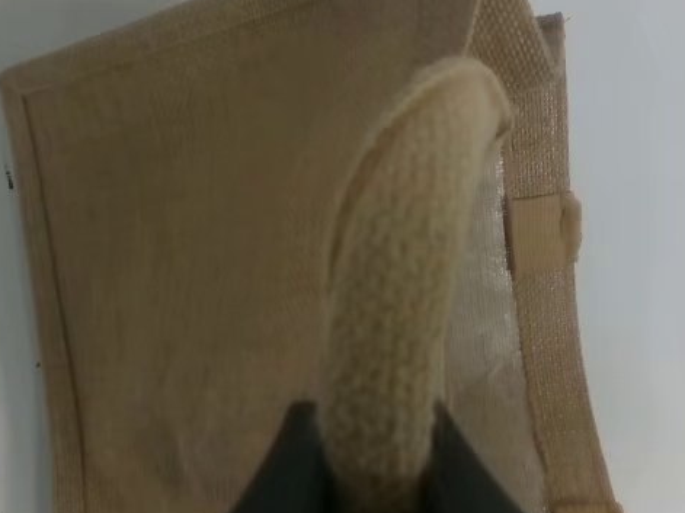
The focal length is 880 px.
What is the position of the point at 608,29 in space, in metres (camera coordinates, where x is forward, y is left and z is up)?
(0.470, -0.141, 0.120)

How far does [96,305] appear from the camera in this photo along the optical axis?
42.6 cm

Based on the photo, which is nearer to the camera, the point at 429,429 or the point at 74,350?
the point at 429,429

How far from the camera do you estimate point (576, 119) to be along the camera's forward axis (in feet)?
1.497

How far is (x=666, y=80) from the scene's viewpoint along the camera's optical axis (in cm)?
46.9

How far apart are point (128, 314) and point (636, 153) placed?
270mm

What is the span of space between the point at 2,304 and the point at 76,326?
5.9 centimetres

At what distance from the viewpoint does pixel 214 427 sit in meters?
0.395

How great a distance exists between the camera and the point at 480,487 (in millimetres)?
96

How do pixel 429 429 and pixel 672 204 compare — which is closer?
pixel 429 429

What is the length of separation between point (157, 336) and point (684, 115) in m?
0.293

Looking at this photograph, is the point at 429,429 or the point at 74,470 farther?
the point at 74,470

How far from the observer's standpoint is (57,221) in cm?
43.5

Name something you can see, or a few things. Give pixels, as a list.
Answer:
- handle (399,317)

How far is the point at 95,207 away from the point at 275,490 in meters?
0.353

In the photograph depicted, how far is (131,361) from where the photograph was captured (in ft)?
1.367

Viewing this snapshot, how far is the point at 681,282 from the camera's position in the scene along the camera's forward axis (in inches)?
17.85

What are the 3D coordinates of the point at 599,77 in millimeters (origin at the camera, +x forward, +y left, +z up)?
(464, -135, 94)
